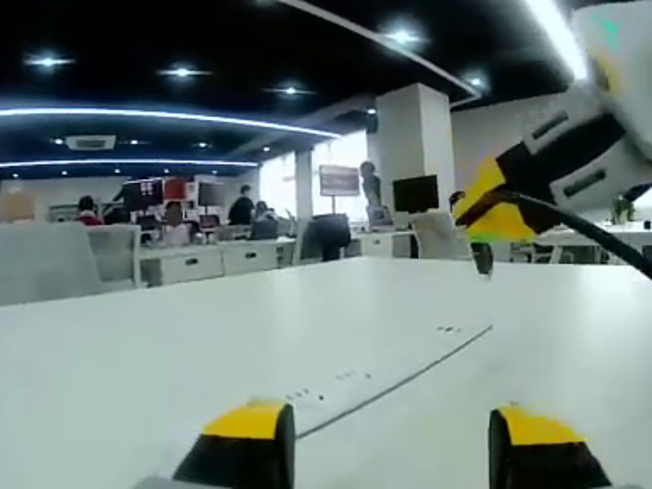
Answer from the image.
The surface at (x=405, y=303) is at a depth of 0.5 meters.
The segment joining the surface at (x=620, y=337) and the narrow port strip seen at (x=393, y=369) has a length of 0.2 meters.
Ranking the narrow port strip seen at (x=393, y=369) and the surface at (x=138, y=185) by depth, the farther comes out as the surface at (x=138, y=185).
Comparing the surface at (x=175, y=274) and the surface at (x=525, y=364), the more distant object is the surface at (x=175, y=274).
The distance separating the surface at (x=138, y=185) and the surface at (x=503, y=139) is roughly 5.3 meters.
